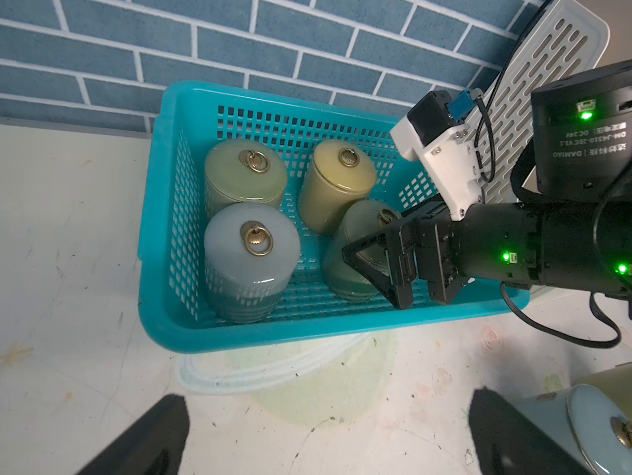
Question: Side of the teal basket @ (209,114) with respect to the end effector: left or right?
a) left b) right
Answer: a) left

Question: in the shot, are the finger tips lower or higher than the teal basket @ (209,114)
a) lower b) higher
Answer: a) lower

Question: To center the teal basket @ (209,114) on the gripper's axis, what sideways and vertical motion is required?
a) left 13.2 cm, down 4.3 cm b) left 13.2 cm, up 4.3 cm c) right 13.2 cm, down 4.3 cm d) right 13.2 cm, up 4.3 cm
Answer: b) left 13.2 cm, up 4.3 cm

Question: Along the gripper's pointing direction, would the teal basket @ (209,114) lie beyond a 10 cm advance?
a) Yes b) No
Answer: a) Yes

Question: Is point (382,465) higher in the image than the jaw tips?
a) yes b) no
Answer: b) no

